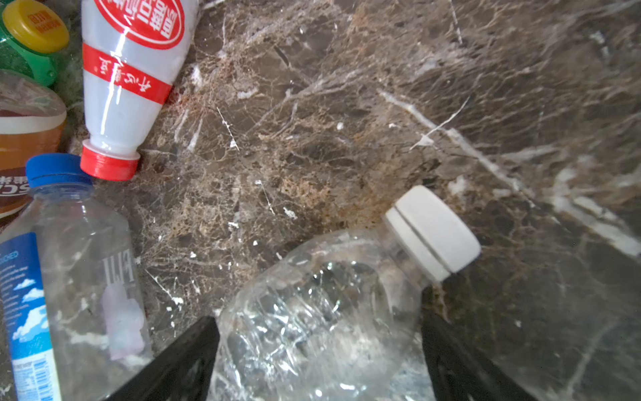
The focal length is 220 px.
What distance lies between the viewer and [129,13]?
12.3 centimetres

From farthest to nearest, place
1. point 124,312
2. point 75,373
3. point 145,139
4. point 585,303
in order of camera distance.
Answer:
1. point 145,139
2. point 124,312
3. point 75,373
4. point 585,303

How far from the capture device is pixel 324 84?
5.25 inches

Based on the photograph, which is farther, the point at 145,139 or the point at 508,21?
the point at 145,139

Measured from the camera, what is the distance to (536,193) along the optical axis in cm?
10.1

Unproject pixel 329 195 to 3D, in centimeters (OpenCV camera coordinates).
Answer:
(0.6, -0.2, 13.0)

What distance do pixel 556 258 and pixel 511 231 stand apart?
0.02 meters

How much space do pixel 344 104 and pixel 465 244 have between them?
91 mm

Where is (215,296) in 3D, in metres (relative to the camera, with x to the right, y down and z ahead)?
(-0.071, 0.062, 0.152)

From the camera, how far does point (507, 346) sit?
0.10 m

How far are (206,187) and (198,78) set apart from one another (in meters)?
0.07

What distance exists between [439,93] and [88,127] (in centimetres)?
21.7

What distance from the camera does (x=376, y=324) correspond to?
0.12 m

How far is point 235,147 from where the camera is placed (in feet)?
0.49

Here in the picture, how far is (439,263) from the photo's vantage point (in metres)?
0.08

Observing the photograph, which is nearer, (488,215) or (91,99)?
(488,215)

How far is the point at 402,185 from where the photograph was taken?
0.389ft

